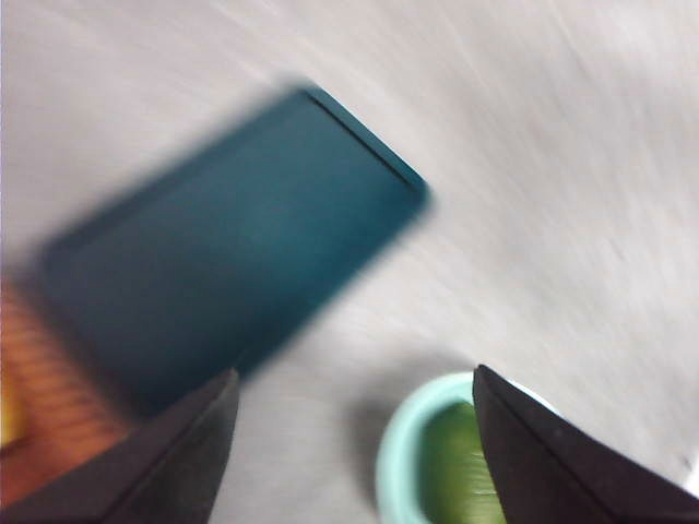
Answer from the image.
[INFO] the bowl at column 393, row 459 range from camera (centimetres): 32
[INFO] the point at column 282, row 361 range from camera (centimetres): 34
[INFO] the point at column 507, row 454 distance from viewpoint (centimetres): 10
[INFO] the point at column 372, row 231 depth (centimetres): 39
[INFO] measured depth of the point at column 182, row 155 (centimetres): 39
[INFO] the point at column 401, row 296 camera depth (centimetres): 37
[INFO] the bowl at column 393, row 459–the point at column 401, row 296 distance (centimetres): 11
